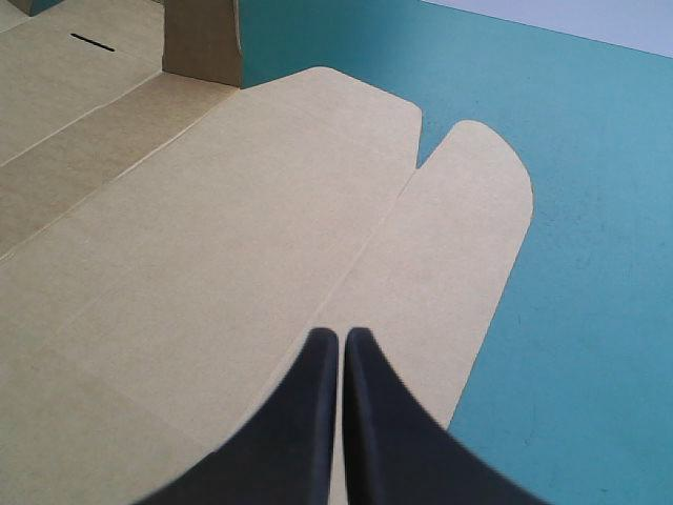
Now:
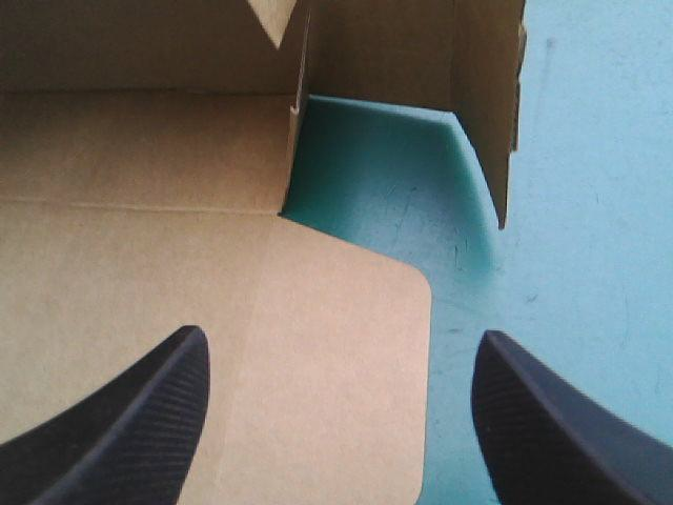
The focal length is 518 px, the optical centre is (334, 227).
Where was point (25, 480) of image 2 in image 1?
on the gripper
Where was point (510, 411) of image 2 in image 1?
on the gripper
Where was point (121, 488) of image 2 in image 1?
on the gripper
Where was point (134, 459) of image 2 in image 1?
on the gripper
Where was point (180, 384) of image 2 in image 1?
on the gripper
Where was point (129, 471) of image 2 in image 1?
on the gripper
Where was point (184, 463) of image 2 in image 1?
on the gripper
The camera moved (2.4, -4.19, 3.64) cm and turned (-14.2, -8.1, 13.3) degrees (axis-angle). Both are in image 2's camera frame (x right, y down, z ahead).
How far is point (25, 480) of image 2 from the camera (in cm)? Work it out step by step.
In image 1: it moves with the camera, so can't triangulate
Estimated depth ≈ 6.2 cm
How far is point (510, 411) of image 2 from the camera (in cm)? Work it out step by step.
In image 1: it moves with the camera, so can't triangulate
Estimated depth ≈ 9.9 cm
